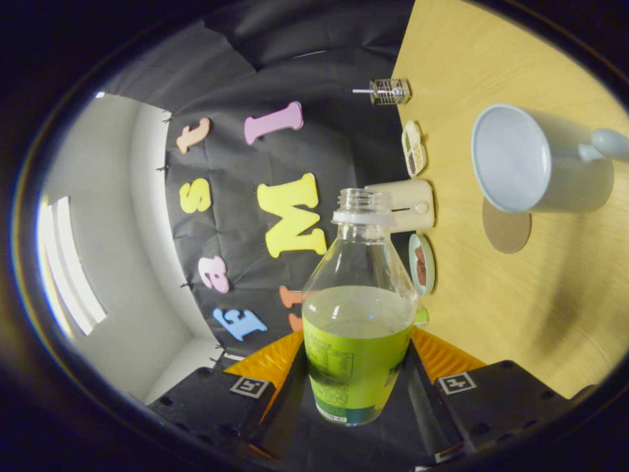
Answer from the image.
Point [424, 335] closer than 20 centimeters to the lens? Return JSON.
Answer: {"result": true}
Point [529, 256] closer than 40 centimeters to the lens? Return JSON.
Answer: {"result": true}
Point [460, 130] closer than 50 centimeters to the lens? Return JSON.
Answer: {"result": true}
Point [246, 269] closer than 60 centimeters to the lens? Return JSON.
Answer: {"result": false}
